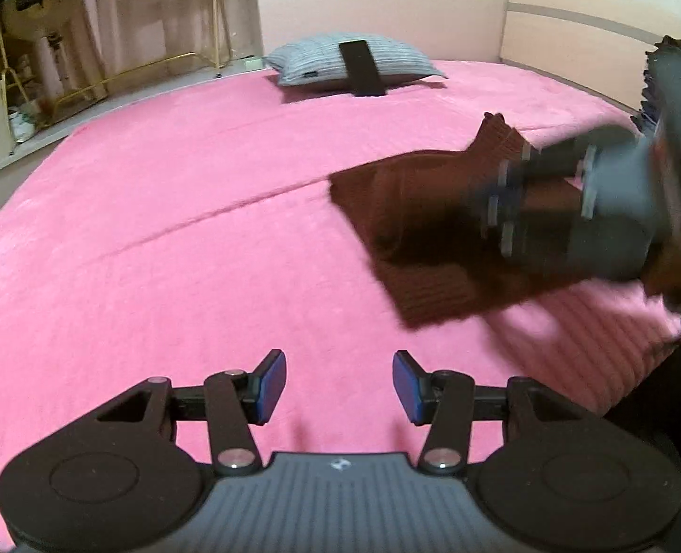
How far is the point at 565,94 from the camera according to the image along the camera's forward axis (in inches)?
34.16

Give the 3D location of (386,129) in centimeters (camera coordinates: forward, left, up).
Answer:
(55.4, -7.6, 24.6)

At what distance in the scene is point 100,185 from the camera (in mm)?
482

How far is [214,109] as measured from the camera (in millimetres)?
754

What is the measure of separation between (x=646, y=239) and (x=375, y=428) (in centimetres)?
19.6

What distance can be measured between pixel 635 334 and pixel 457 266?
17.4 centimetres

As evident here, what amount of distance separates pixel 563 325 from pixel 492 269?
0.255 ft

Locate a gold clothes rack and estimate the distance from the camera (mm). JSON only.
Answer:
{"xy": [216, 27], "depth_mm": 1249}

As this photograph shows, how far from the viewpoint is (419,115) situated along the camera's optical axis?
0.617 metres

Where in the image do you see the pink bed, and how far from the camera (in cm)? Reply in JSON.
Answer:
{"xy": [181, 235], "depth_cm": 35.2}

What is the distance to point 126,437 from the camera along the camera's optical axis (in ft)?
0.196

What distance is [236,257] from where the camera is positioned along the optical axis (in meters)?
0.316

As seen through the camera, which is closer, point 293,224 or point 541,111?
point 293,224

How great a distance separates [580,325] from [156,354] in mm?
328

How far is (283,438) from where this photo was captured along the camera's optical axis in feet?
0.617

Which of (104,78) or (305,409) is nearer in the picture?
(305,409)

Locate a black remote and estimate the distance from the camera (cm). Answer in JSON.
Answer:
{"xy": [363, 73], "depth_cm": 73.3}

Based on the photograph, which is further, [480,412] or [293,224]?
[293,224]

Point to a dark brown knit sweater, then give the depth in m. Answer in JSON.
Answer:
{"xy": [421, 235], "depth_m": 0.285}

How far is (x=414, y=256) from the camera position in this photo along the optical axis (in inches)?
11.68

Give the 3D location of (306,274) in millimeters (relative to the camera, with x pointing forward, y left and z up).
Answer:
(292, 28, 2)
